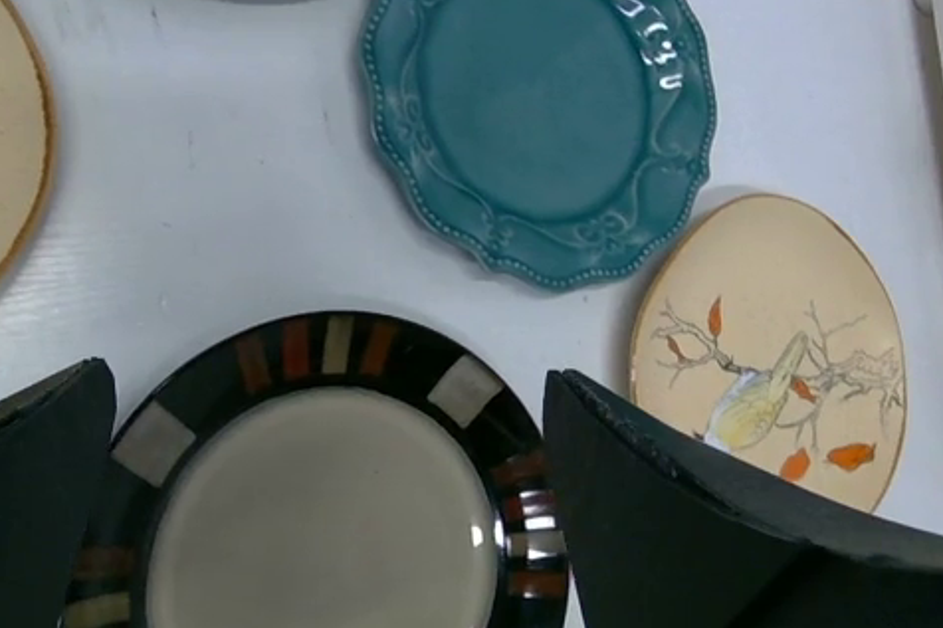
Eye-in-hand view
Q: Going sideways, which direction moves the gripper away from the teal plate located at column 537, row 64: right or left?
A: left
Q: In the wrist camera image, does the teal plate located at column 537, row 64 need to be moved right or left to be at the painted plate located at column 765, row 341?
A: right
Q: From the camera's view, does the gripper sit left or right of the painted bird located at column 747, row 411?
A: left
